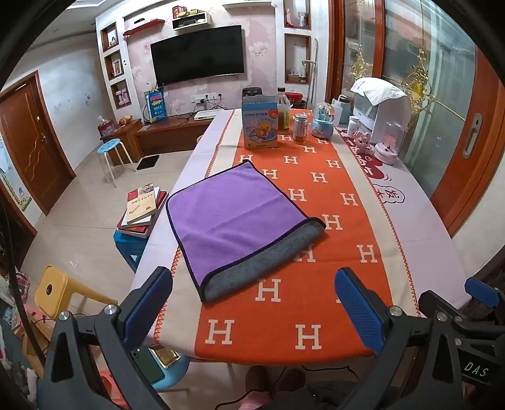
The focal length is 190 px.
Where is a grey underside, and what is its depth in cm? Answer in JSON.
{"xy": [234, 278], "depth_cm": 33.7}
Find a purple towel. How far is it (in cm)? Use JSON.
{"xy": [235, 226], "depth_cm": 43.5}
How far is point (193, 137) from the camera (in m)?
2.10
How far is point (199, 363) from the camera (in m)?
0.78
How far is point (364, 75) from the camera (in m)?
0.88
